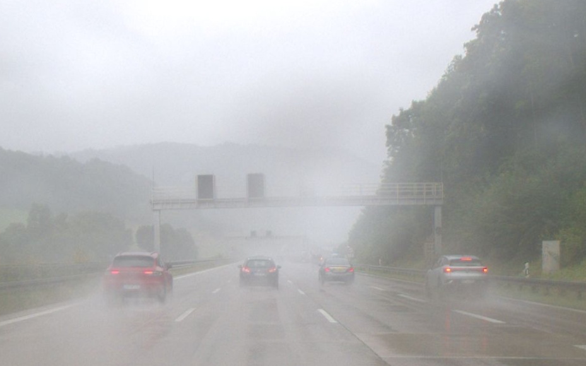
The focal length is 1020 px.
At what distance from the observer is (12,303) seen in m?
26.9

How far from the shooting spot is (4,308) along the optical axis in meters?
26.9

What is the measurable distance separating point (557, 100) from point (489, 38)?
178 feet

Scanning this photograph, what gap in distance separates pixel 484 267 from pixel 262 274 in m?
11.1

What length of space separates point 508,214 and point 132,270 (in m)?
32.5

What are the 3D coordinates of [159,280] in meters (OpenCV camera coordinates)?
(-3.97, 2.77, 30.20)

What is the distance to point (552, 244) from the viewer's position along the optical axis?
50.5 m

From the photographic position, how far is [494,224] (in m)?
56.8

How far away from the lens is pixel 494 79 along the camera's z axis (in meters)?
79.8

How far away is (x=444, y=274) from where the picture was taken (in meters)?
37.6

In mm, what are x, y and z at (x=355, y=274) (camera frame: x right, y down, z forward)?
(3466, 4849, 56395)

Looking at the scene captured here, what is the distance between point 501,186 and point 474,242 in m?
6.29

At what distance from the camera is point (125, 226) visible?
2777 cm

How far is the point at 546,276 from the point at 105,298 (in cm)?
2743

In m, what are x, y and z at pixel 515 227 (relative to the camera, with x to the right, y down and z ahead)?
(12.27, 2.36, 56.18)

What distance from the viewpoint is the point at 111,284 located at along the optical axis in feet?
97.5

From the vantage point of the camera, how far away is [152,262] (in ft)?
99.3
